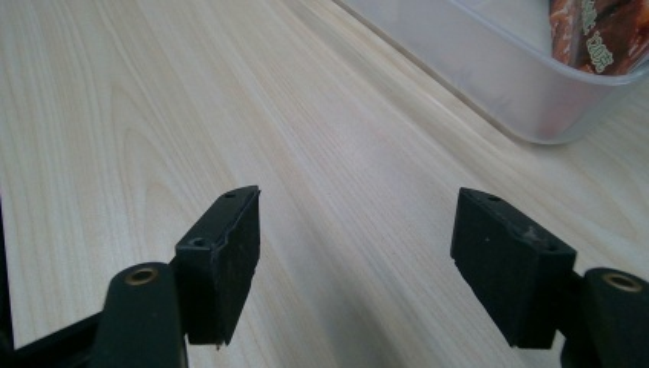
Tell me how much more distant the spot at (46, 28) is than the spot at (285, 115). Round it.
by 6 centimetres
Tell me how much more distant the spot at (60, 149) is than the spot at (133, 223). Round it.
by 3 centimetres
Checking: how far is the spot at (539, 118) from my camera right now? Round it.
15 centimetres from the camera.
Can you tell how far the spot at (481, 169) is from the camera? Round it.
The spot at (481, 169) sits about 16 centimetres away.
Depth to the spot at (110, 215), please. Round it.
It's 16 centimetres away.
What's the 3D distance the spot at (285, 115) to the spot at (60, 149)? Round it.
My estimate is 13 centimetres.
